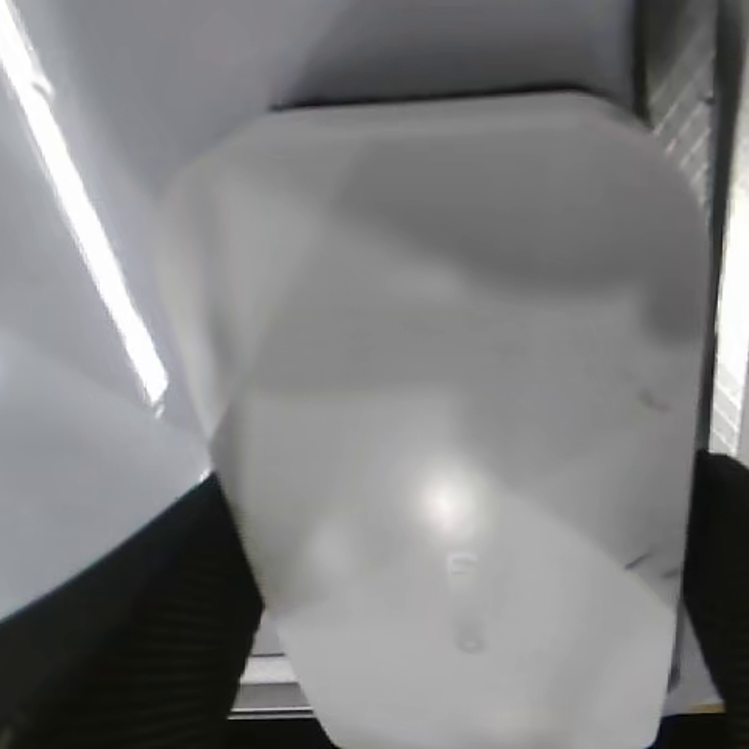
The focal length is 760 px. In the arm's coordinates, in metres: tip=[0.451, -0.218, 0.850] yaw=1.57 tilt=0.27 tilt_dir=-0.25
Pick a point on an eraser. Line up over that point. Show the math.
Eraser: at (454, 423)
Where the gripper would land: (473, 506)
Error right in the image ≈ -0.001 m
Error up in the image ≈ 0.032 m
Image right, in the arm's axes = (cos(yaw), sin(yaw)) = (cos(1.57), sin(1.57)) = (0.001, 1.000)
Image up, in the arm's axes = (-sin(yaw), cos(yaw)) = (-1.000, 0.001)
Move = error right × image right + error up × image up = -0.001 × (0.001, 1.000) + 0.032 × (-1.000, 0.001) = (-0.032, -0.001) m
Target = tip + move = (0.451, -0.218) + (-0.032, -0.001) = (0.419, -0.219) m
Distance to move = √((-0.032)² + (-0.001)²) = 0.032 m
Lined up to begin with (within 0.02 m)? 0.032 ≥ 0.02, so no
